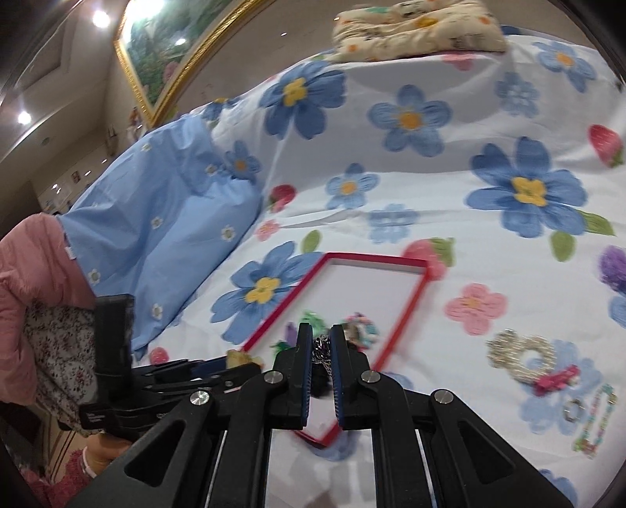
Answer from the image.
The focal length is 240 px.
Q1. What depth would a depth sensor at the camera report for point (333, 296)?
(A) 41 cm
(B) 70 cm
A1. A

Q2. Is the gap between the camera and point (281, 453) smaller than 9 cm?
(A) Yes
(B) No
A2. B

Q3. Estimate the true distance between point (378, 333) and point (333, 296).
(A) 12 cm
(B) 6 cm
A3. A

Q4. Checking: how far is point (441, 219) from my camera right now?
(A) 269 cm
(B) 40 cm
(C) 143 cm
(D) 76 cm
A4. B

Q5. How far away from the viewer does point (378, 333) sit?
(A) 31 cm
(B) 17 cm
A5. A

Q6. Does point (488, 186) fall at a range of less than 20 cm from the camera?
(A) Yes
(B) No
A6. B

